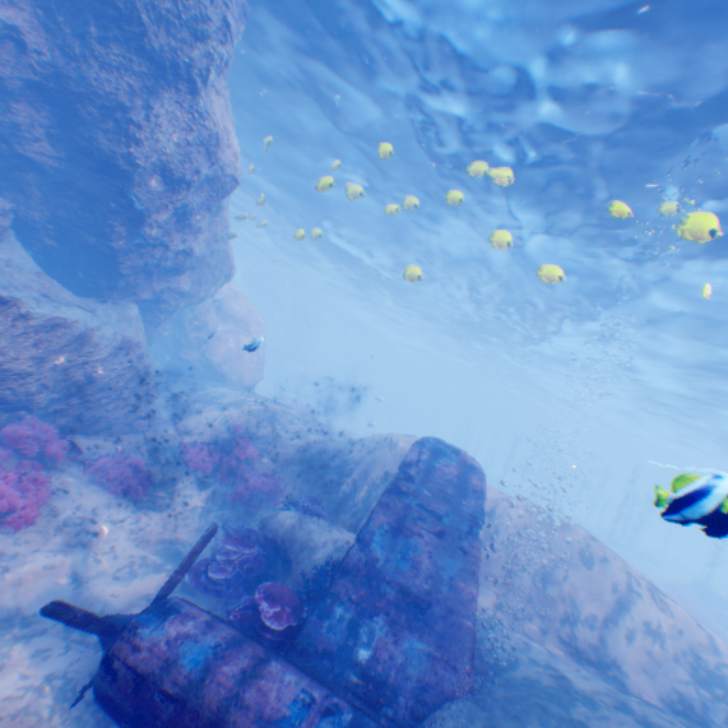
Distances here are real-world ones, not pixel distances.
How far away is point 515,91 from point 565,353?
24232 millimetres

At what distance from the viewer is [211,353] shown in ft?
66.9

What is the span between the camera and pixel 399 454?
12540mm

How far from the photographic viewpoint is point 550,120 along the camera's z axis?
1073 cm

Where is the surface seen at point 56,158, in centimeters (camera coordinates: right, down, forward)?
(-703, -469, 967)

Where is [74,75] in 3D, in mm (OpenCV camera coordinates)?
(-6003, -5975, 8807)

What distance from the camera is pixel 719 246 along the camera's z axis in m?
12.3

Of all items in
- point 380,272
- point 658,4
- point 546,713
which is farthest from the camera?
point 380,272

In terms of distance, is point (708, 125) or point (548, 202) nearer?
point (708, 125)

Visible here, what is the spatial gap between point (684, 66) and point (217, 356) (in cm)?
1918

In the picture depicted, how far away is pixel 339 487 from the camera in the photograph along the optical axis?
11711 millimetres

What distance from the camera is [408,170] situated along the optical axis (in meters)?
16.1

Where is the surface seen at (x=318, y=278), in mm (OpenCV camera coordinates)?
(-4944, -9242, 44900)

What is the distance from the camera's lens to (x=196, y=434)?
13502mm

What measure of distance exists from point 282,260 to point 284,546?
3896 centimetres

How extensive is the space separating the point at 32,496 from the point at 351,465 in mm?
7409

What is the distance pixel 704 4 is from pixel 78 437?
16128mm

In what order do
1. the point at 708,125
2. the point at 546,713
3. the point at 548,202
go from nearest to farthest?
the point at 546,713, the point at 708,125, the point at 548,202

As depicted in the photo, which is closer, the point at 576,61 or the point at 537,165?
the point at 576,61

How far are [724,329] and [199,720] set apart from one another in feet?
71.4

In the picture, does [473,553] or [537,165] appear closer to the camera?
[473,553]

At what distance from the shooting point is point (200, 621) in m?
5.22

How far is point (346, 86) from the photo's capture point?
1306cm
